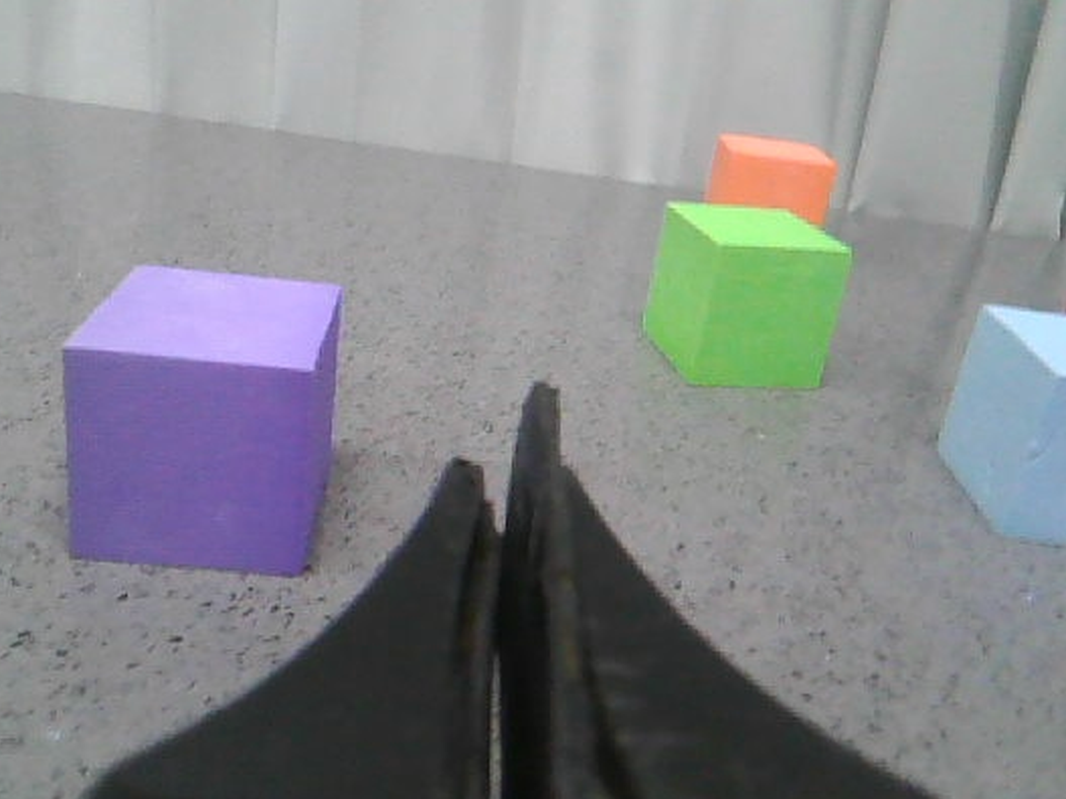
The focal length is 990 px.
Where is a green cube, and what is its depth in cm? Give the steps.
Pixel: (749, 282)
Opposite edges: (654, 279), (836, 317)
Size in the image = √((836 − 654)² + (317 − 279)²) = 186 px
True size ≈ 7.9 cm
Depth = focal length × true size ÷ size in the image = 990 × 7.9 ÷ 186 = 42.0 cm
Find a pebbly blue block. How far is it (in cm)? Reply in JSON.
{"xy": [1054, 419], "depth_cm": 31.6}
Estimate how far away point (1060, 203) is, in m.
0.752
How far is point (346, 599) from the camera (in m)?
0.255
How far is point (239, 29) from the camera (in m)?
0.739
